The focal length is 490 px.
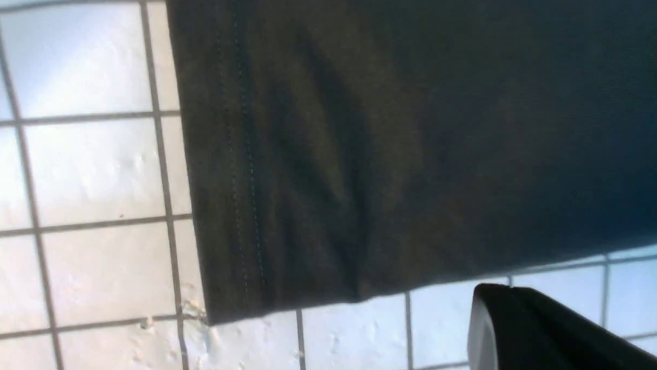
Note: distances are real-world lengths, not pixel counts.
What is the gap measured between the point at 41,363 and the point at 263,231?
0.100m

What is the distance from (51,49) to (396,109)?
128 mm

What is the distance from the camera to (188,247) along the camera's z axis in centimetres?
19.4

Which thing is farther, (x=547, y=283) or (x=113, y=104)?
(x=547, y=283)

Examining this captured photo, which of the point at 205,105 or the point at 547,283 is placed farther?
the point at 547,283

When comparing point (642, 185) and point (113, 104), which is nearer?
point (113, 104)

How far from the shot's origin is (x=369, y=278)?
0.206 metres

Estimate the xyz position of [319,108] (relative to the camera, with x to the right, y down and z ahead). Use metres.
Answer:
(-0.004, -0.030, 0.193)

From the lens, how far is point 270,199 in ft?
0.638

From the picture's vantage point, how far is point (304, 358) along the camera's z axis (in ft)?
0.685

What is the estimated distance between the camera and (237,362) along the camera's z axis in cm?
20.4

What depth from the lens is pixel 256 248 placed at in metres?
0.196

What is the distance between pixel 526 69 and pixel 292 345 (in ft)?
0.494

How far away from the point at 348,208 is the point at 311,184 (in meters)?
0.018

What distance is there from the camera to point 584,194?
8.51 inches

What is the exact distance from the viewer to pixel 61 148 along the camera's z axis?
7.12 inches

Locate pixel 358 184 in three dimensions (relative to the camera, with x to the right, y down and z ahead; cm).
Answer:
(1.2, 0.0, 19.9)

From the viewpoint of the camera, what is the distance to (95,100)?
18.0cm

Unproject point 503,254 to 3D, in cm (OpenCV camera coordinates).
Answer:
(7.7, 3.0, 21.5)

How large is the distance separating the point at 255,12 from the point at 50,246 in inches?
4.61

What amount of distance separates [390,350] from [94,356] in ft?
0.400
